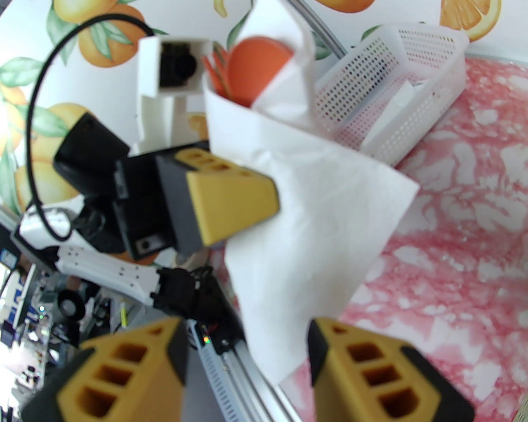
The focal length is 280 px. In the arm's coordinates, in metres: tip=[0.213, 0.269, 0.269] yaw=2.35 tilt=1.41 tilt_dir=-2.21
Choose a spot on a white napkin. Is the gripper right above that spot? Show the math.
White napkin: at (295, 267)
Where the gripper would land: (412, 372)
Gap right in the image ≈ 0.011 m, after correcting for the viewing angle (in raw pixels, the point is left of the landing spot)
Gap up in the image ≈ 0.034 m
Image right, in the arm's axes = (cos(yaw), sin(yaw)) = (cos(2.35), sin(2.35)) = (-0.703, 0.711)
Image up, in the arm's axes = (-sin(yaw), cos(yaw)) = (-0.711, -0.703)
Move = gap right × image right + gap up × image up = 0.011 × (-0.703, 0.711) + 0.034 × (-0.711, -0.703) = (-0.032, -0.016) m
New position = tip + move = (0.213, 0.269) + (-0.032, -0.016) = (0.181, 0.253) m
Distance to move = √((-0.032)² + (-0.016)²) = 0.036 m
Lined up (within 0.02 m)? 0.036 ≥ 0.02, so no
